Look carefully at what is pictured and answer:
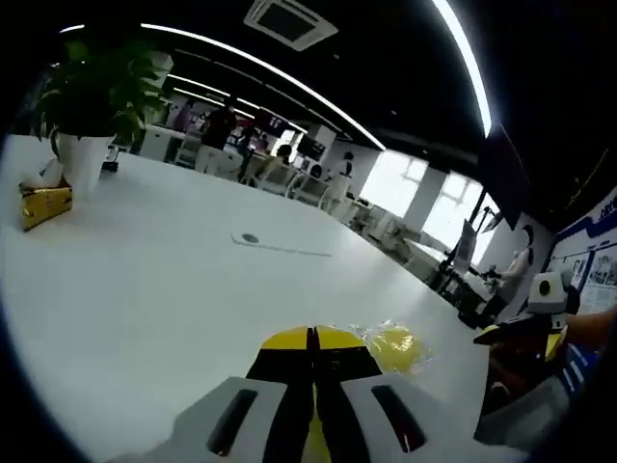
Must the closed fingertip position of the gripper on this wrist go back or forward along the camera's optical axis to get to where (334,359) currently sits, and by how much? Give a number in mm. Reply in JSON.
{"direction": "back", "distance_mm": 57}

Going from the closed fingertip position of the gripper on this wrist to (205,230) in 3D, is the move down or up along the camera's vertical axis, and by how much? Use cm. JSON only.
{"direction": "up", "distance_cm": 5.4}

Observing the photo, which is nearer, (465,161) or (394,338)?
(394,338)

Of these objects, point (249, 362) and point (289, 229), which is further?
point (289, 229)

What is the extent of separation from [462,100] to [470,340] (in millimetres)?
3125

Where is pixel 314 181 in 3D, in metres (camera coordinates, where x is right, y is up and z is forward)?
(0.037, 0.797, 3.219)

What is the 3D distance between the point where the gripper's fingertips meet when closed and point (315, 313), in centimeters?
20.6

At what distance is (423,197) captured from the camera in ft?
15.106

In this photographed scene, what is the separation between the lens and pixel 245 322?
230 millimetres

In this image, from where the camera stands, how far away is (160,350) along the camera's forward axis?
0.428 ft

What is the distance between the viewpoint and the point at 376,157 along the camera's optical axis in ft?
18.564

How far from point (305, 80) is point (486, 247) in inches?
209.80

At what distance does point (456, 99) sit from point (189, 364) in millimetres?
3520

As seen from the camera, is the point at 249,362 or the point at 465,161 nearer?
the point at 249,362

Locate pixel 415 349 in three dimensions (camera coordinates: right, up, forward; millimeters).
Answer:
(161, -184, 249)

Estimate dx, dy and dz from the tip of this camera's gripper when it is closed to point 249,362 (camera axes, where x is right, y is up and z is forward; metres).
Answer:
(-0.065, -0.089, 0.054)

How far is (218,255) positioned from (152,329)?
20.1 cm

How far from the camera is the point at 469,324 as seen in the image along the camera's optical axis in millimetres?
508

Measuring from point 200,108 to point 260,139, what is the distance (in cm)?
296.0

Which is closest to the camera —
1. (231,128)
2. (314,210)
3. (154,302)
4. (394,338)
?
(154,302)

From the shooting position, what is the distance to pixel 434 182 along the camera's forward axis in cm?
444.4

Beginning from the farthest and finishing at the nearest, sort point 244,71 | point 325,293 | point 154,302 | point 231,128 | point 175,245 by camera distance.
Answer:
point 244,71
point 231,128
point 325,293
point 175,245
point 154,302

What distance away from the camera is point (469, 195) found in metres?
3.730

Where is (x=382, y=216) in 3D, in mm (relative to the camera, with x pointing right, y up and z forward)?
(1708, 366, 4795)

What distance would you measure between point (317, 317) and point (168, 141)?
9.745 ft

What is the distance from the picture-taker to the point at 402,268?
0.838 m

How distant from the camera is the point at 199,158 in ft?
7.490
